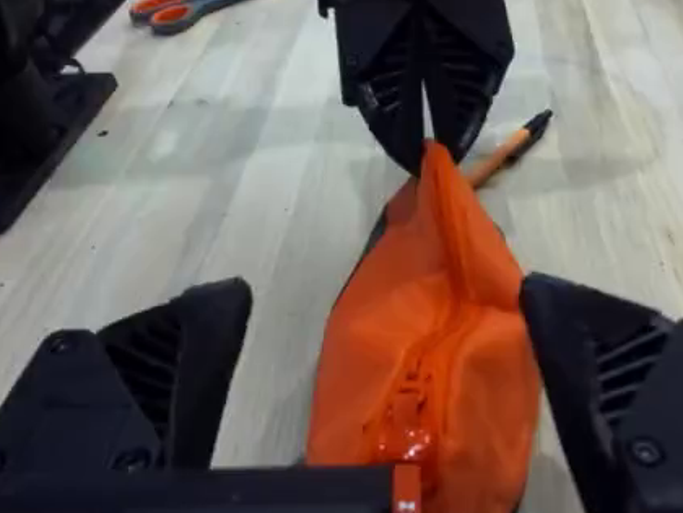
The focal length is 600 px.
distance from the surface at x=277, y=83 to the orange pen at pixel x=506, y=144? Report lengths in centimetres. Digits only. 21.7
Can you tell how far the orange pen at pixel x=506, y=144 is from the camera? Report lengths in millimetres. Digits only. 408
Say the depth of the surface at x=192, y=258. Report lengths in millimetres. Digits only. 384
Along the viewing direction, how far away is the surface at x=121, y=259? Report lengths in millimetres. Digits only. 391
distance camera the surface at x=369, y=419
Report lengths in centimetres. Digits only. 20.9
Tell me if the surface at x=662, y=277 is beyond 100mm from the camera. Yes.
